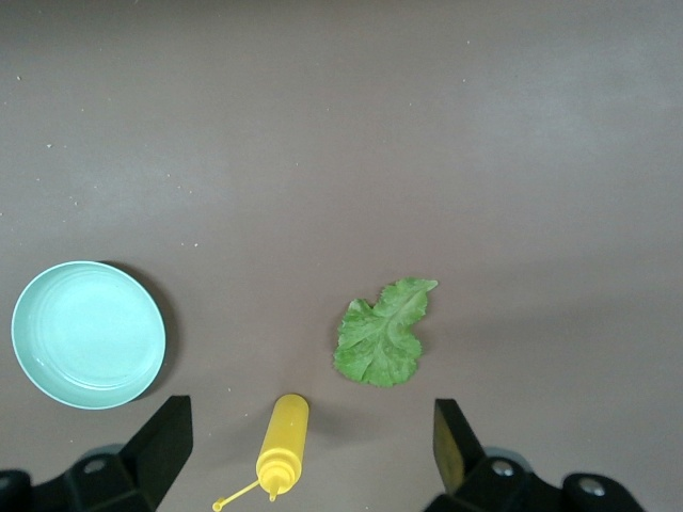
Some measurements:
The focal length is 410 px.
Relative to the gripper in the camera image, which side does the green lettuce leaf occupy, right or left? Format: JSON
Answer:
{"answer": "right"}
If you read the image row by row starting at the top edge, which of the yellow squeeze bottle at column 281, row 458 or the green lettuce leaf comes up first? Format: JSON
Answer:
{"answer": "the green lettuce leaf"}
